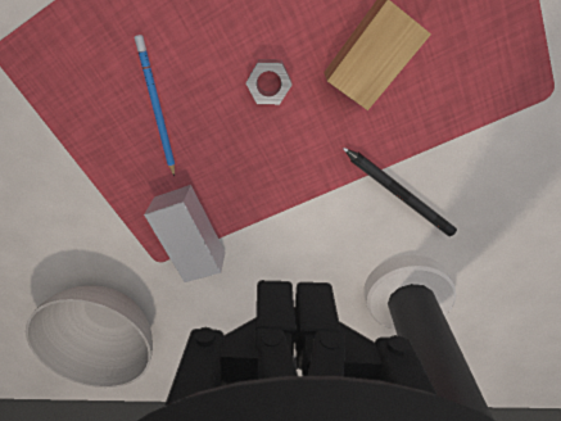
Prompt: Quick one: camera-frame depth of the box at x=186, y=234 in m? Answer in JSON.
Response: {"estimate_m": 0.372}

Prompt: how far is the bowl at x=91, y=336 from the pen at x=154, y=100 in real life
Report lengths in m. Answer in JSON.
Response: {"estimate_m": 0.315}

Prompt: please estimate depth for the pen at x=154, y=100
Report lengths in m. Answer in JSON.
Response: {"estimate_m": 0.338}

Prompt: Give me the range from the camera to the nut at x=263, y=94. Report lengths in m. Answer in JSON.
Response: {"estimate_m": 0.332}

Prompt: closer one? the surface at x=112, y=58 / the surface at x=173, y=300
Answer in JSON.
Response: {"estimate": "surface at x=112, y=58"}

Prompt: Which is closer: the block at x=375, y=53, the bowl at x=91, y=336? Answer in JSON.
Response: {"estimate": "block"}

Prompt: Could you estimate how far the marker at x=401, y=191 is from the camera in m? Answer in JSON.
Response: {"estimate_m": 0.379}

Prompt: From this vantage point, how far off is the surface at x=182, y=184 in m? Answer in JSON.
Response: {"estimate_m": 0.386}

